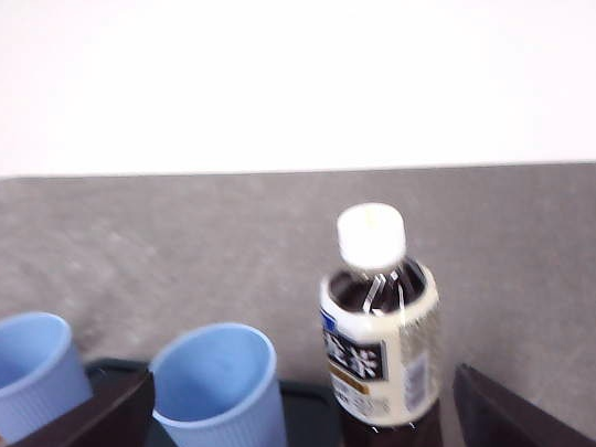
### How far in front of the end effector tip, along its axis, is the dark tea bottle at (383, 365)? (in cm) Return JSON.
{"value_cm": 10.3}

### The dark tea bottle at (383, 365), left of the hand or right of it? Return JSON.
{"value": "right"}

